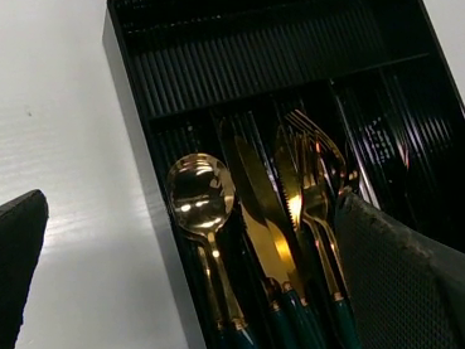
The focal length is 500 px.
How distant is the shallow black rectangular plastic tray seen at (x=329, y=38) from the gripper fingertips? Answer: My estimate: 0.258 m.
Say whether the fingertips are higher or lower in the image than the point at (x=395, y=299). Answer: In the image, the fingertips appear higher than the point at (x=395, y=299).
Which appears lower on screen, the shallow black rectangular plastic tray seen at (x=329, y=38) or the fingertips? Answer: The fingertips are lower in the photo.
